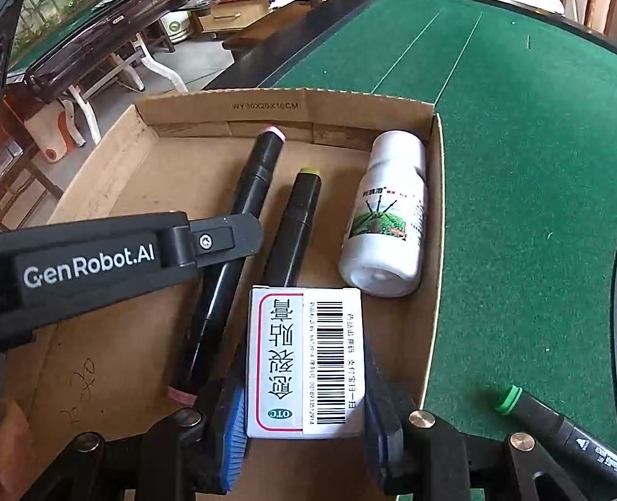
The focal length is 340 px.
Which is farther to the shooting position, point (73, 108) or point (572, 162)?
point (73, 108)

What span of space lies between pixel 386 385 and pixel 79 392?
158mm

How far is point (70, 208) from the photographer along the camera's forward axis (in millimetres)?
175

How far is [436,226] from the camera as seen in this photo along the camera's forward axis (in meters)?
0.129

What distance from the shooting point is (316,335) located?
0.099 meters

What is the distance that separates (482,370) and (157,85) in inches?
94.74

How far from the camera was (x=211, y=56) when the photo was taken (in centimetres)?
200.4

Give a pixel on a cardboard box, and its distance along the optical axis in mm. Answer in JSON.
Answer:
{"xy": [216, 109], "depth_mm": 201}

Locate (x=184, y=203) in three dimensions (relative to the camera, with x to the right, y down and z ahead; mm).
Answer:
(-73, -28, 193)

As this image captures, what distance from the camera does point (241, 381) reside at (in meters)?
0.093

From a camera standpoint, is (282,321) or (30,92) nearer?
(282,321)

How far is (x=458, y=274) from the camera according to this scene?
15.3 centimetres

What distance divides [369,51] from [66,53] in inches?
51.58

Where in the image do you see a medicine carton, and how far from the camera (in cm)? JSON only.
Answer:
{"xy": [305, 360], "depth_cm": 9.5}

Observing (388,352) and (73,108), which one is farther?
(73,108)

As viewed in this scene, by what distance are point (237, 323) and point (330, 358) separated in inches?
2.59

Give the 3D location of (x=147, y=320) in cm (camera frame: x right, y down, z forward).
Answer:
(-8.1, 3.5, 15.7)

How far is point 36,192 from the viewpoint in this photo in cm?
155.6

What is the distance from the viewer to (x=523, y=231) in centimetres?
15.8
